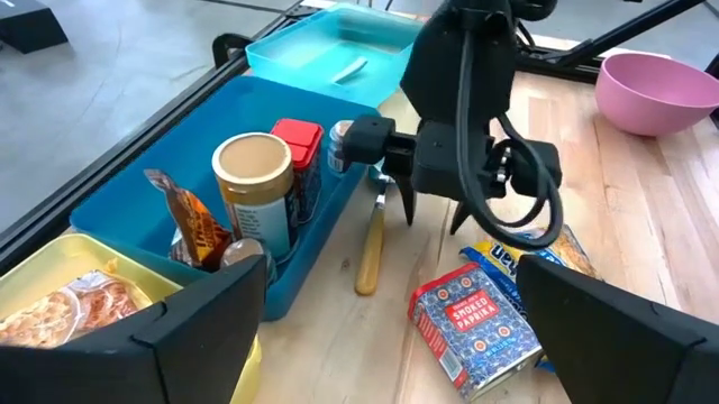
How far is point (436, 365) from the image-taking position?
0.286 metres

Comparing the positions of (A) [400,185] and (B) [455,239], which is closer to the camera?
(A) [400,185]

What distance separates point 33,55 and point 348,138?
3.299 m

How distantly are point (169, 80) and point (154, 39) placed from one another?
0.666 metres

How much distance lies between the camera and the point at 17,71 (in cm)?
235.2

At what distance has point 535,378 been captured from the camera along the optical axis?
28.3cm

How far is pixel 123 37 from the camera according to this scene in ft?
9.014

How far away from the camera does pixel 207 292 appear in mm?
78

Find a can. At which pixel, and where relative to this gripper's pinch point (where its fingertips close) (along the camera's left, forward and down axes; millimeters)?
(253, 180), offset (87, 148, -37)

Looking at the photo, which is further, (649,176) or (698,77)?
(698,77)

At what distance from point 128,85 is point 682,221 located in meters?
2.754

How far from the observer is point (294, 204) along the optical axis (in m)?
0.310

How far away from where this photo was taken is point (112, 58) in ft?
8.254

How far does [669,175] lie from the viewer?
0.461 metres

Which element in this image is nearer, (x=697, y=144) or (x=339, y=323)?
(x=339, y=323)

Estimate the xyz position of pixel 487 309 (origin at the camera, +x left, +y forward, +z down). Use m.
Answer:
(-0.094, 0.273, 0.078)

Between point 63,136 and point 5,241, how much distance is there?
2.089m

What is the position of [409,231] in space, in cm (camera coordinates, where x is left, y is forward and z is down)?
(-4.9, 37.9, 2.7)
